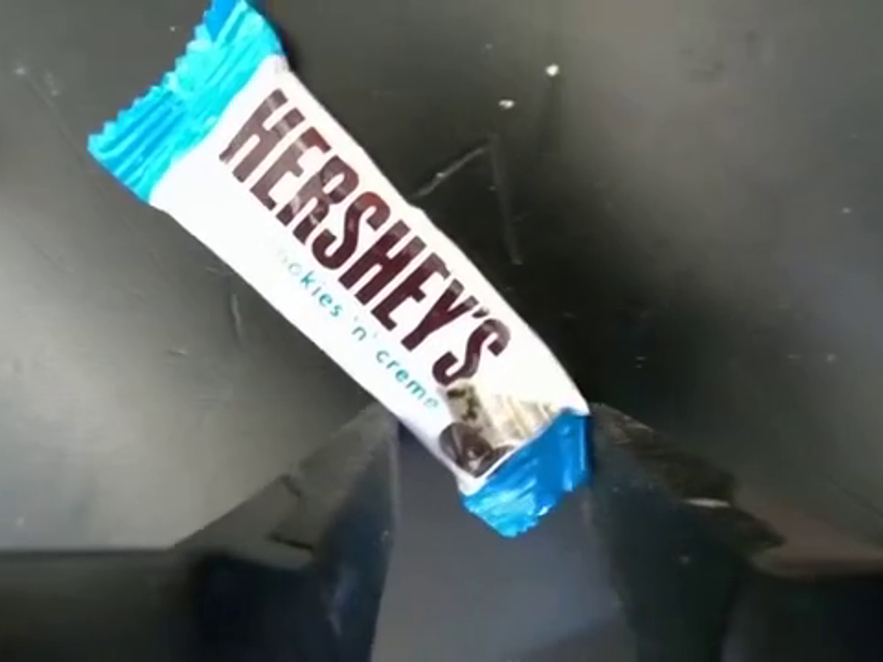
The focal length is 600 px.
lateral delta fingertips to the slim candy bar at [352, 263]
That's 2.3 centimetres to the left.
